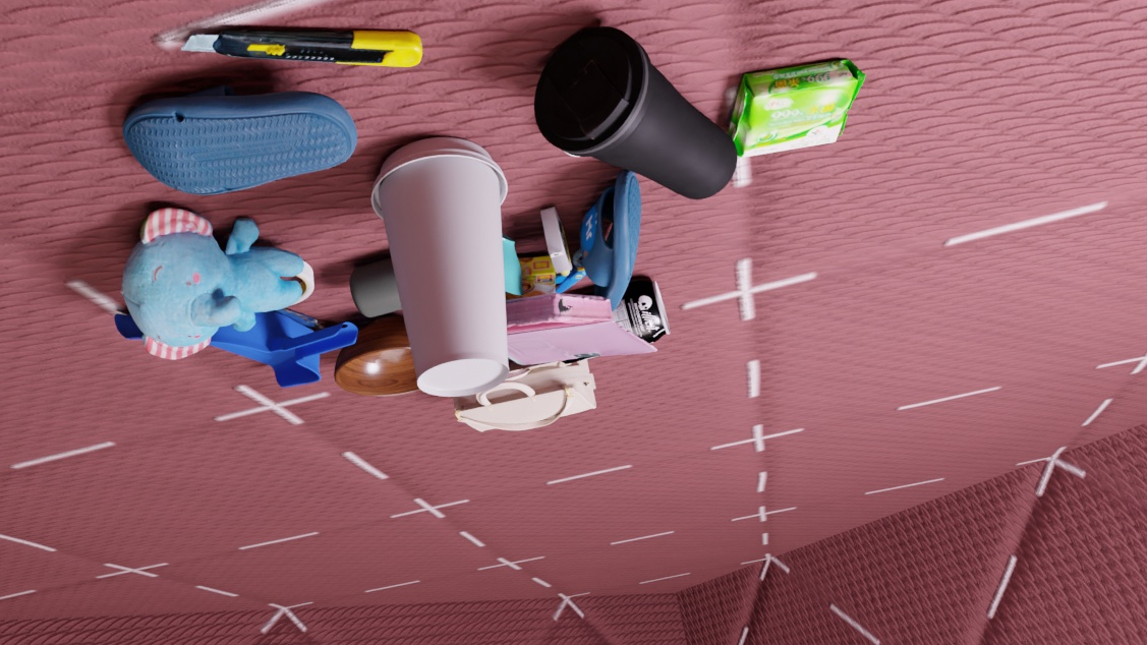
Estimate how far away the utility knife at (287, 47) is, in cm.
73.4
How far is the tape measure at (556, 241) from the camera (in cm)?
101.1
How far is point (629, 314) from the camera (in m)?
1.145
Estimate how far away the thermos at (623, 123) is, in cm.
82.5
